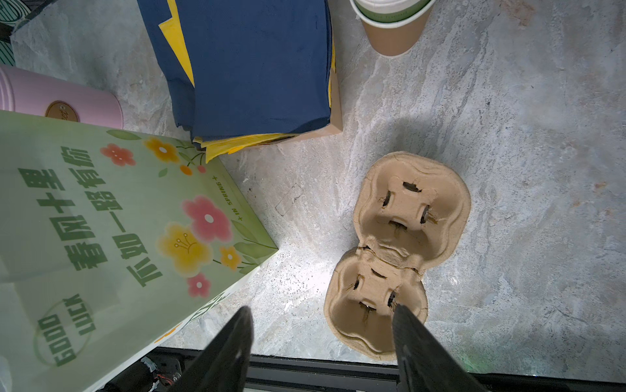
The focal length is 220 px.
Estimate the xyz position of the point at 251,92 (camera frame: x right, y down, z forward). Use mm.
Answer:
(-94, -126, 296)

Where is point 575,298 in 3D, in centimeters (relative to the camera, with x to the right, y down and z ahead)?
(28.6, 11.1, 24.8)

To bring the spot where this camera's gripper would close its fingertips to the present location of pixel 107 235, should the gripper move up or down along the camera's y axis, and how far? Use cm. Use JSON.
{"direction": "up", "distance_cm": 2.0}

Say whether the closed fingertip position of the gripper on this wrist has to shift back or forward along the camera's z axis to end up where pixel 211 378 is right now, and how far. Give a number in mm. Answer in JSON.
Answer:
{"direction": "back", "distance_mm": 35}

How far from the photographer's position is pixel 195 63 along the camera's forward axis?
11.97 inches

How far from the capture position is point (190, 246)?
8.94 inches

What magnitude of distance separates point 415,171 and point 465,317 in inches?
7.81

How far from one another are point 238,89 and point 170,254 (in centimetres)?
21.0

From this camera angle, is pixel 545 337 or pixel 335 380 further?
pixel 335 380

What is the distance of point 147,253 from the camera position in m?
0.189

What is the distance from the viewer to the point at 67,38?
1.501 ft

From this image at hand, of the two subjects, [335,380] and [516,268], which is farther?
[335,380]

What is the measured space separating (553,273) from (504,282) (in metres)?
0.049

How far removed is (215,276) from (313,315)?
181 mm

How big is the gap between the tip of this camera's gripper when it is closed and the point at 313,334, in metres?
0.303

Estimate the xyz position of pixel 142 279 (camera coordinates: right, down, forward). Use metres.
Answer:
(-0.143, 0.064, 0.175)

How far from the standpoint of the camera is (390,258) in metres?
0.236

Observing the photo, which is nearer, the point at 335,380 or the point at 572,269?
the point at 572,269

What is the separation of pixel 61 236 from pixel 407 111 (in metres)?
0.339

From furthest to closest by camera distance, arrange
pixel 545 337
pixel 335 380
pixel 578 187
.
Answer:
1. pixel 335 380
2. pixel 545 337
3. pixel 578 187

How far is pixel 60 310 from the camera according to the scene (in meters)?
0.131

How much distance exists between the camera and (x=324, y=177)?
0.322 m

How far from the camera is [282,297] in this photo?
36.2 centimetres

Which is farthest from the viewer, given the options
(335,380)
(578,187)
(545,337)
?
(335,380)

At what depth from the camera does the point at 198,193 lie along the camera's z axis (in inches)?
11.18

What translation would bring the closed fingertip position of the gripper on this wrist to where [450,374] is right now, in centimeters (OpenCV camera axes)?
(3.9, 0.0, -2.8)
